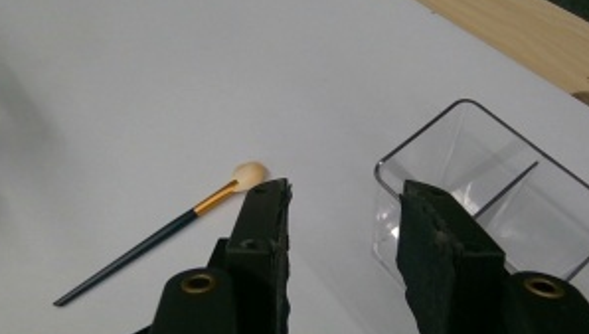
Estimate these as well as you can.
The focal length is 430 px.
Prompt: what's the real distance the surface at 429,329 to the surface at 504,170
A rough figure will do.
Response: about 6 in

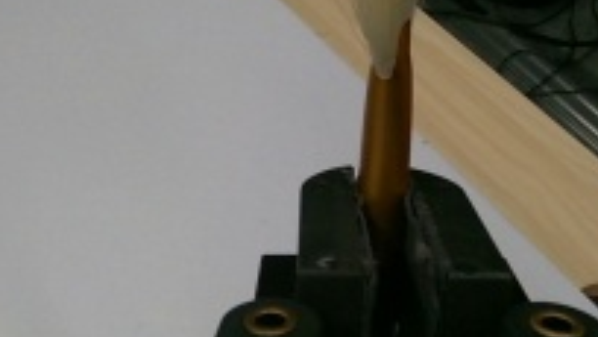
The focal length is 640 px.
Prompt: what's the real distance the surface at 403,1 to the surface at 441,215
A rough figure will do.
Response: about 1 in

